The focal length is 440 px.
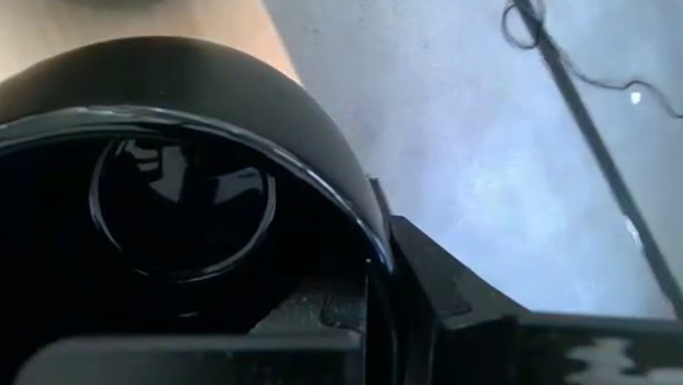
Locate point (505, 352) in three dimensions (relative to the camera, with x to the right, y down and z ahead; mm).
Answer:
(15, 15, 43)

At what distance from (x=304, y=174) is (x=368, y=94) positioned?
1.230 m

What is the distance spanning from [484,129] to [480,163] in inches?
4.33

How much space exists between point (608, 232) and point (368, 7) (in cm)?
105.1

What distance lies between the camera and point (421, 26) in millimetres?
1353

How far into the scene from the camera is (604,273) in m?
1.455

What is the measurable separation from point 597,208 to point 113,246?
1609 mm

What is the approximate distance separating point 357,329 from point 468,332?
1.4 centimetres

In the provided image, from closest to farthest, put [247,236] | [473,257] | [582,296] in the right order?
[247,236]
[473,257]
[582,296]

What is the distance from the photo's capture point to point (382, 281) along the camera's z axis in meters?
0.083

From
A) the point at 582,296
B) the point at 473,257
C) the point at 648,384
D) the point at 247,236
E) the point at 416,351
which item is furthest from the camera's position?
the point at 582,296

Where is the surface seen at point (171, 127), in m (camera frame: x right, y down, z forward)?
(-0.027, -0.010, 0.068)

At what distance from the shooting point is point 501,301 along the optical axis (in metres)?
0.069

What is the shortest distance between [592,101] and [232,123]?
1.722 m

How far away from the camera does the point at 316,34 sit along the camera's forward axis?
1245 millimetres

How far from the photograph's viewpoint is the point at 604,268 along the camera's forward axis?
1459mm

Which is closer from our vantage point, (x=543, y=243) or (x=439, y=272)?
(x=439, y=272)

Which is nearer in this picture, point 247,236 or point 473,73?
point 247,236

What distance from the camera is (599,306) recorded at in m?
1.432

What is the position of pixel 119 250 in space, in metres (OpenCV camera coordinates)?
(-0.077, 0.020, 0.151)

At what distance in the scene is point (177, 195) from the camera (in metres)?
0.151

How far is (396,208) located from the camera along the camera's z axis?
1.251 m

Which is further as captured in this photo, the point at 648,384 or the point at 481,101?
the point at 481,101
